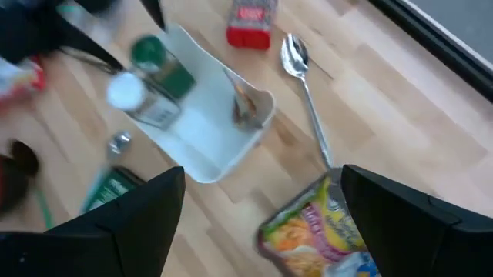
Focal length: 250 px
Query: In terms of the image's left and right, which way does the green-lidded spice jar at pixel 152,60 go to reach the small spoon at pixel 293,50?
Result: Right.
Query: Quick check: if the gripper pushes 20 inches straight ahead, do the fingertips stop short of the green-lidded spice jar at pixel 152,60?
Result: No.
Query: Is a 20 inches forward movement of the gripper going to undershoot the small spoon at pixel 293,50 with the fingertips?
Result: No.
